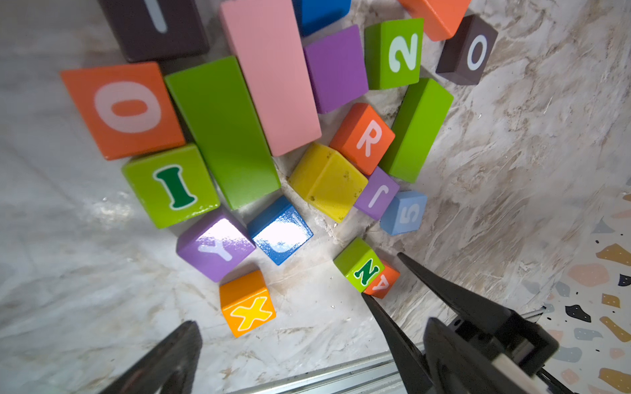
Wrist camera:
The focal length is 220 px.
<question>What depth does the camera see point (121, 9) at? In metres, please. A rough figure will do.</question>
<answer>0.07 m</answer>
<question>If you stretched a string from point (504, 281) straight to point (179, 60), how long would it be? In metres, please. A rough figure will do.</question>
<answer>0.50 m</answer>
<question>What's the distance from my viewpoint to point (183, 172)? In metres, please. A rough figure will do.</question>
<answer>0.09 m</answer>
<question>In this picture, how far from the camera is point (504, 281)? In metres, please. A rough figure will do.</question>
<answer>0.37 m</answer>
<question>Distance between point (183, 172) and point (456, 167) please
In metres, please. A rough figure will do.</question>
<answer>0.22 m</answer>
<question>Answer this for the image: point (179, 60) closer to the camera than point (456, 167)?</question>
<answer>yes</answer>
